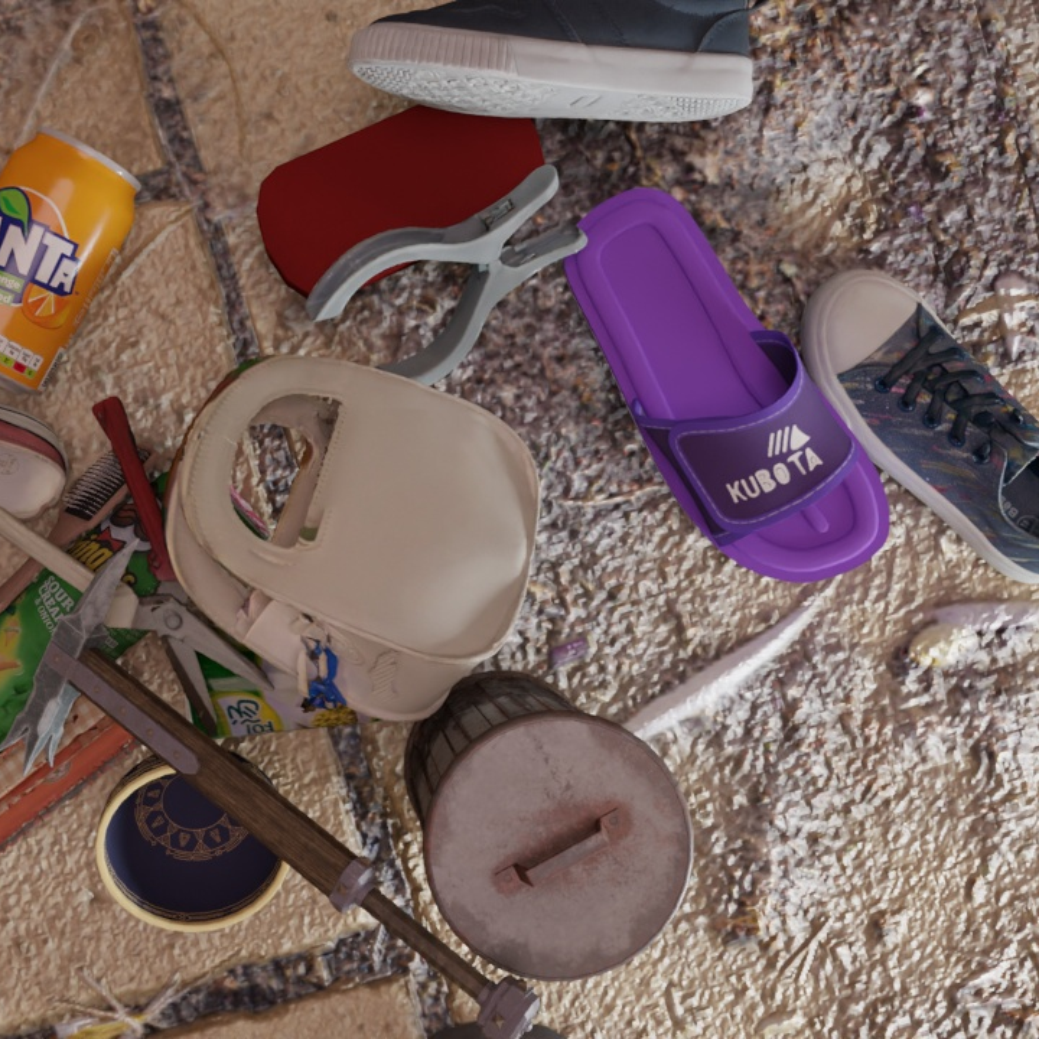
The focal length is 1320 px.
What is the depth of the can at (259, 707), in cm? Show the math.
Opposite edges: (190, 709), (356, 713)
Physical size parallel to the image plane ≈ 9.9 cm
Size in pixels = √((356 − 190)² + (713 − 709)²) = 166 px
Distance from the camera = focal length × physical size ÷ size in pixels = 1320 × 9.9 ÷ 166 = 78.7 cm
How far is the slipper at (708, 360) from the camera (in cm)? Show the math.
Opposite edges: (594, 209), (837, 575)
Physical size parallel to the image plane ≈ 25.7 cm
Size in pixels = √((837 − 594)² + (575 − 209)²) = 439 px
Distance from the camera = focal length × physical size ÷ size in pixels = 1320 × 25.7 ÷ 439 = 77.3 cm
